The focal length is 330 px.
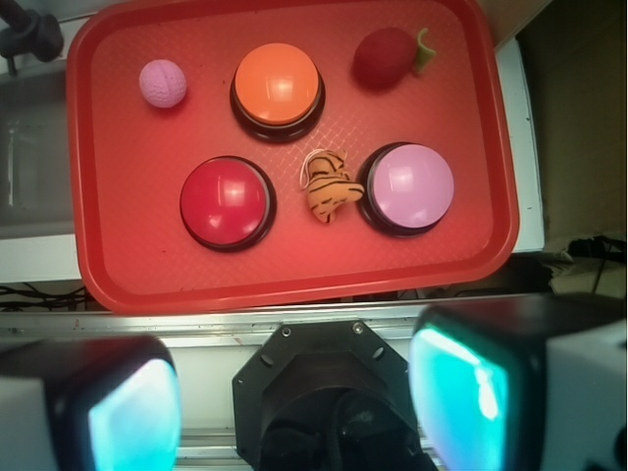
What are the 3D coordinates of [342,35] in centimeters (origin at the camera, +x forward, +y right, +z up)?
(31.5, 4.5, 20.5)

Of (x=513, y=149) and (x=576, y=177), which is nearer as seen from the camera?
(x=576, y=177)

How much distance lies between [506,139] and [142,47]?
37.2 centimetres

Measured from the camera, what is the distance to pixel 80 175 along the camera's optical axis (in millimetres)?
297

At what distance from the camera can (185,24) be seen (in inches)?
12.34

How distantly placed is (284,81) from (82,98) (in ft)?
0.66

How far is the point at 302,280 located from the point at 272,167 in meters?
0.11

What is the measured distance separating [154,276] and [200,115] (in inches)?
6.35

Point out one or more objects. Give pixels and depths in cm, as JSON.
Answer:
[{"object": "dark-red fuzzy ball", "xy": [384, 58], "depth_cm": 27.8}, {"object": "red button", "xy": [225, 201], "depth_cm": 28.1}, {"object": "red tray", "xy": [118, 285], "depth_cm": 30.5}, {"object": "pink button", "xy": [408, 187], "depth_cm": 28.0}, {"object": "pink golf ball", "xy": [164, 82], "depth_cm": 28.1}, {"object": "tiger plush", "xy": [329, 187], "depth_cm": 27.0}]

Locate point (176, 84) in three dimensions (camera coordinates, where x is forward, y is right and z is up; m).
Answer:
(0.287, -0.111, 0.141)

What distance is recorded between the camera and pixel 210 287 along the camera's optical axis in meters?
0.31

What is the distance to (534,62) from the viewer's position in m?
0.32

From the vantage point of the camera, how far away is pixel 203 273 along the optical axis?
1.006 ft

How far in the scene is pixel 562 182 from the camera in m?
0.30

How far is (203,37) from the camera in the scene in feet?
1.03

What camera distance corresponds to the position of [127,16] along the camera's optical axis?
307 millimetres
